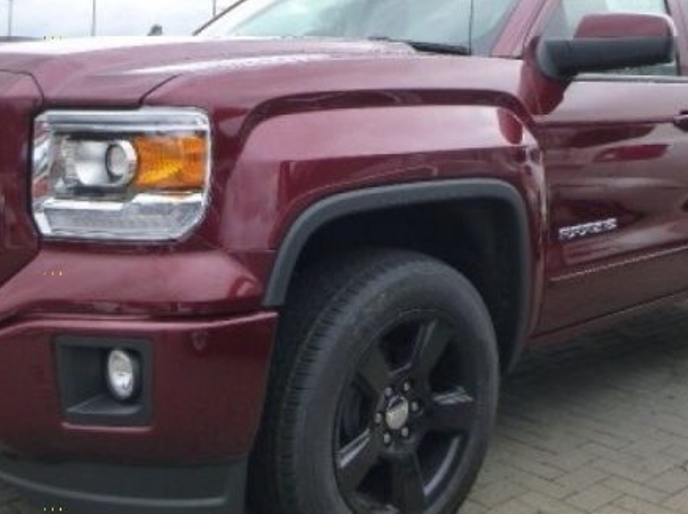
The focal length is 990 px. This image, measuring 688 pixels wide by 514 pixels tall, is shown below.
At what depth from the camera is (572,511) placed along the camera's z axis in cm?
336

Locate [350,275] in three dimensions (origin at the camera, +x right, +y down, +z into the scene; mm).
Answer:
(17, 50, 2681)

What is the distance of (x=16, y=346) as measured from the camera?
231 centimetres

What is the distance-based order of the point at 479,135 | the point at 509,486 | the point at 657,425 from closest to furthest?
the point at 479,135, the point at 509,486, the point at 657,425

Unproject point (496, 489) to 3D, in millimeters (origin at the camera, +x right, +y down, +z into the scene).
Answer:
(535, 812, 3521)

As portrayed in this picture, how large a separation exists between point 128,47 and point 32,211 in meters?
0.54

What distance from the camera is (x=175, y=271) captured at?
2273mm

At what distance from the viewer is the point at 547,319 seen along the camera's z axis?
344 cm

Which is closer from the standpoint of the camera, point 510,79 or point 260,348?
point 260,348

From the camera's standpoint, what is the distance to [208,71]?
2.41 meters

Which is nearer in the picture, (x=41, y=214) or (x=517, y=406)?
(x=41, y=214)

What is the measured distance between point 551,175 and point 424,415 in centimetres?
91

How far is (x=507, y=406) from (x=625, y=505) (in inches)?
40.5

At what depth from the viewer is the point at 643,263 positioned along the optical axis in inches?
150

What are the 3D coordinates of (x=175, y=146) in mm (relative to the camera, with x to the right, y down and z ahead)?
(-391, -257, 2295)

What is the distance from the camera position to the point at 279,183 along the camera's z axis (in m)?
2.39

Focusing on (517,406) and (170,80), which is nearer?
(170,80)

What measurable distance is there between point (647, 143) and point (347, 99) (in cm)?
158

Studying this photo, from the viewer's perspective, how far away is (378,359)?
273 cm

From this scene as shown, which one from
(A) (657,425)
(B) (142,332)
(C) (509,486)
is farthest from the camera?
(A) (657,425)

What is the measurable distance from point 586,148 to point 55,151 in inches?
72.3

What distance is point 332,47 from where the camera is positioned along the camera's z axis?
9.55 ft

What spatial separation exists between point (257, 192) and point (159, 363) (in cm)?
45
